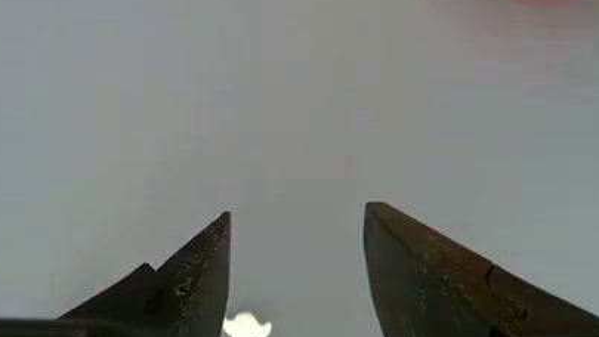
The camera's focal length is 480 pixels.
Query: What's the depth to point <184, 9>, in cm? Tell me briefly.
Result: Point <184, 9> sits about 26.0 cm away.
Query: What's the distance from my viewpoint to point <266, 184>, in cm? Tell me briefly.
Result: Roughly 26.7 cm from the viewpoint.
Query: For this image, is point <229, 114> less than 50 cm away from the camera? Return a boolean.
Result: true
Query: Work out how far point <139, 56> is from the camera's viewpoint. In cm, please. Tell me briefly.
Result: 25.5 cm or so.
Query: Point <408, 204> is how far from the camera, in cm? Tell me briefly.
Result: Point <408, 204> sits about 28.1 cm away.
